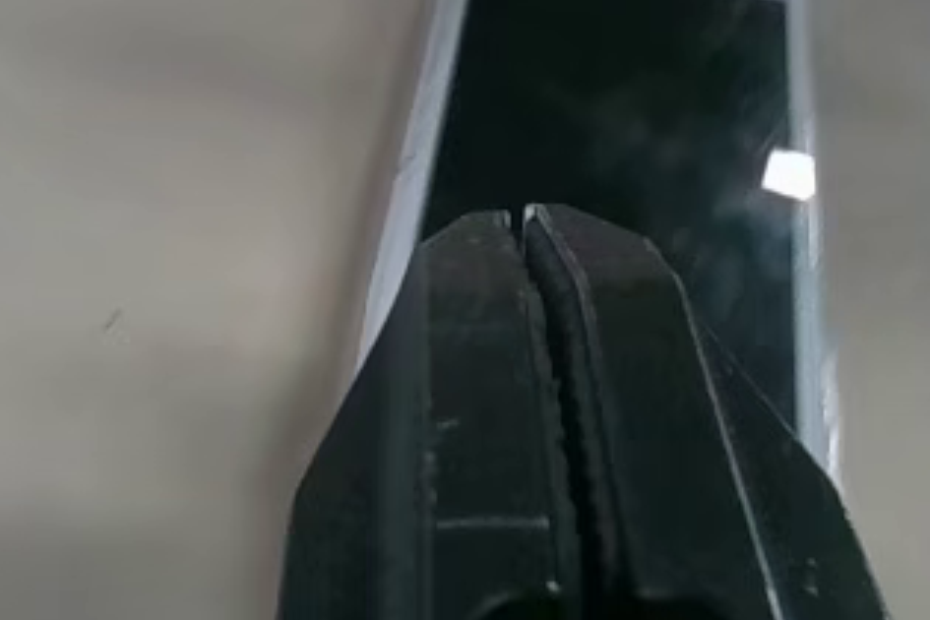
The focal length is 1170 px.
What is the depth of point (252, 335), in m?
0.143
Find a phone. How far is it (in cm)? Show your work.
Position in the image: (686, 101)
Opposite edges: (411, 114), (817, 206)
Size in the image = √((817 − 411)² + (206 − 114)²) = 416 px
True size ≈ 5.8 cm
Distance = focal length × true size / size in the image = 1170 × 5.8 / 416 = 16.3 cm
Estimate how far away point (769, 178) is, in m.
0.164
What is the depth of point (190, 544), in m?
0.124
